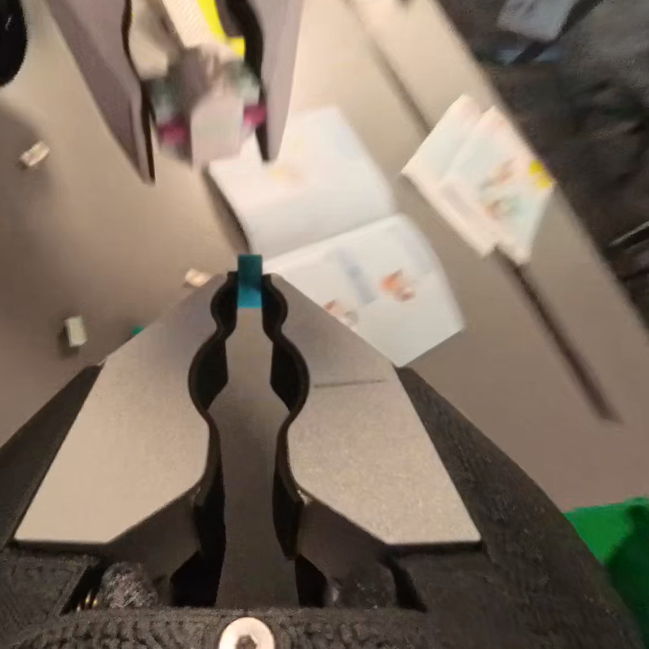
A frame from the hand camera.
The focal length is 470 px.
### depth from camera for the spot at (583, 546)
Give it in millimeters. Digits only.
71

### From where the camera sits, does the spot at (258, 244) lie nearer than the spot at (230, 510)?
Nope

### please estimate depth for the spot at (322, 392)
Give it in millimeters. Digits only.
91

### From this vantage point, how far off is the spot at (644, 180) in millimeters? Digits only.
2813

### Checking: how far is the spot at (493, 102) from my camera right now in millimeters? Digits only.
654

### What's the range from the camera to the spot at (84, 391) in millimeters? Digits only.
84

